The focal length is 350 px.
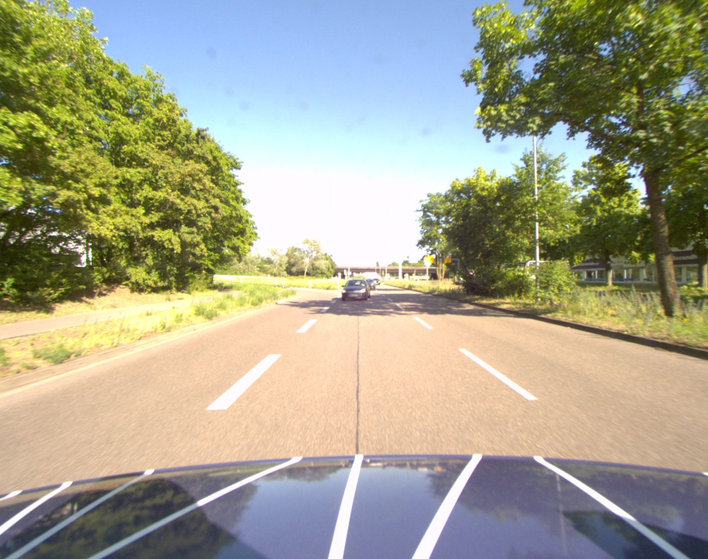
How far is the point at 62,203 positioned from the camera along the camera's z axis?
29.9ft

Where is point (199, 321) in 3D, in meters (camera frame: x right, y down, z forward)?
(-5.36, 1.46, 12.20)

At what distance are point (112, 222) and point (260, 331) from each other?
771 centimetres

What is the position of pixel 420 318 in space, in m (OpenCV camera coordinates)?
(2.52, 1.49, 13.19)

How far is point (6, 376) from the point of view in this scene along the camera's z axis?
5.64 metres

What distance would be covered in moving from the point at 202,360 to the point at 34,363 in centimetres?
267

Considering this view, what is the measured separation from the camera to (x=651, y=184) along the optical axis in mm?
8931

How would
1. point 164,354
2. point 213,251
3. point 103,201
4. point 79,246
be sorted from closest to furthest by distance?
point 164,354, point 103,201, point 79,246, point 213,251

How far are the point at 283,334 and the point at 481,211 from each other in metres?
13.0

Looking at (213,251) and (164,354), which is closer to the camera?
(164,354)

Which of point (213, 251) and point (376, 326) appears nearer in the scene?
point (376, 326)

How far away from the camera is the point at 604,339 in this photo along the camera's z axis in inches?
322

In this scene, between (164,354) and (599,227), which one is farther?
(599,227)

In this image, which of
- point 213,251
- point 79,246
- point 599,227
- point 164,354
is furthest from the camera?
point 599,227

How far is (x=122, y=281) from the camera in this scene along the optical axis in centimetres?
1755

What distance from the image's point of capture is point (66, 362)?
21.5 feet

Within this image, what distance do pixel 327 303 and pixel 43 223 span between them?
14310mm

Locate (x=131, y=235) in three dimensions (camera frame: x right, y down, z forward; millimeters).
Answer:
(-11664, -2270, 18568)

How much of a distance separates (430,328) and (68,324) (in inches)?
421

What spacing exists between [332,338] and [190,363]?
11.9ft

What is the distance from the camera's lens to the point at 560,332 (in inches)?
365

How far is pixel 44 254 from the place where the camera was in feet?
38.9

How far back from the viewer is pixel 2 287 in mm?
10715
